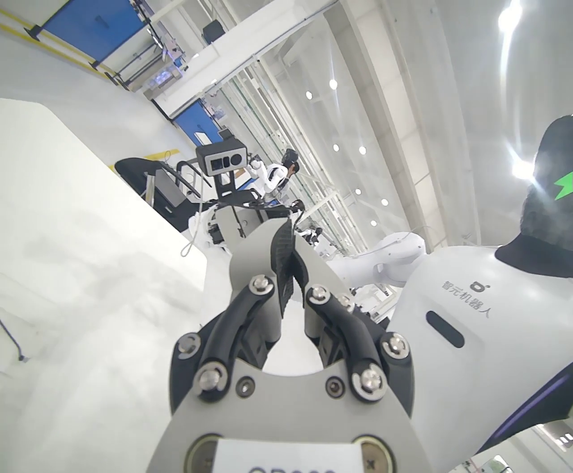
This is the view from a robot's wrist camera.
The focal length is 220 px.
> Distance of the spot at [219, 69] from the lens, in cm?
The depth is 350.2 centimetres.
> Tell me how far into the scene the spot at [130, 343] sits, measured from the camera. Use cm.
About 30.9 centimetres from the camera.
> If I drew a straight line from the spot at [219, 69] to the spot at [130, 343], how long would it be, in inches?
My estimate is 176.6 inches.
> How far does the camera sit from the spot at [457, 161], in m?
Estimated at 3.349 metres.
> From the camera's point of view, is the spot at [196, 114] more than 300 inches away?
no
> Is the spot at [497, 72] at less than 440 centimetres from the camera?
yes
